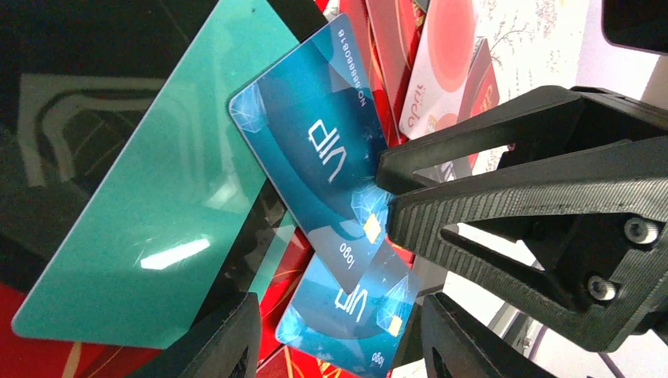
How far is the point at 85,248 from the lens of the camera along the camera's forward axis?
6.5 centimetres

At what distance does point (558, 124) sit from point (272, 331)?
4.91 inches

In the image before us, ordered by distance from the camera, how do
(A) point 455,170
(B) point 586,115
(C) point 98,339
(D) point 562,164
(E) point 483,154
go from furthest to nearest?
(E) point 483,154 > (A) point 455,170 > (B) point 586,115 > (D) point 562,164 > (C) point 98,339

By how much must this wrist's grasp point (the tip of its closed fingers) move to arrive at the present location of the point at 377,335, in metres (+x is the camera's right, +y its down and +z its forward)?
(0.017, 0.033, 0.059)

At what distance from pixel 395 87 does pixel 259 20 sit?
67 millimetres

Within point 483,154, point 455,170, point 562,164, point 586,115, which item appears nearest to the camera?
point 562,164

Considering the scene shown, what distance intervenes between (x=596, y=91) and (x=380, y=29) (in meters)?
0.097

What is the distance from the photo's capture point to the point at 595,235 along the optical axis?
99 mm

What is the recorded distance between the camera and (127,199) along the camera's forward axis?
0.070m

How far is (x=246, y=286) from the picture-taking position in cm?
9.7

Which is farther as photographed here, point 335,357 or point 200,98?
point 335,357

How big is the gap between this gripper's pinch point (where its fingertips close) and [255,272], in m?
0.027

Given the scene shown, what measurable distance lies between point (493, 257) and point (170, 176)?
96 mm

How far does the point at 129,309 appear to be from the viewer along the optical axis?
0.241ft

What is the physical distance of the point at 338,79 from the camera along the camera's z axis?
0.109 m

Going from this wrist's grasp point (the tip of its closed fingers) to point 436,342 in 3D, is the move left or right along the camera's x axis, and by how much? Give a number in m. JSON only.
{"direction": "right", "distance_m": 0.023}

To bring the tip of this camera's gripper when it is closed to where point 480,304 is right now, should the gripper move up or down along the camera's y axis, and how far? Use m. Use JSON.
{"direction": "down", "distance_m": 0.062}

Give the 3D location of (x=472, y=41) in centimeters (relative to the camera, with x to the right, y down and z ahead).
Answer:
(7.4, -7.9, 18.3)

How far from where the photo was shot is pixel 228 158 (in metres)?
0.085

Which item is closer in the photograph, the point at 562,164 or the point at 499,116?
the point at 562,164

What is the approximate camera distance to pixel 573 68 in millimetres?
414

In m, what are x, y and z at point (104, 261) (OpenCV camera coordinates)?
(-0.047, 0.015, 0.068)

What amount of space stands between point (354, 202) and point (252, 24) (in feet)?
0.225

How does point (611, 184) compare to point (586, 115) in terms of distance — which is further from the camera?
point (586, 115)

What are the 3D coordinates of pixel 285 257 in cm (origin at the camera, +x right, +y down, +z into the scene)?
(-1.6, 2.1, 10.6)

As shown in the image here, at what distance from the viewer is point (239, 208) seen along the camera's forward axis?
90 millimetres
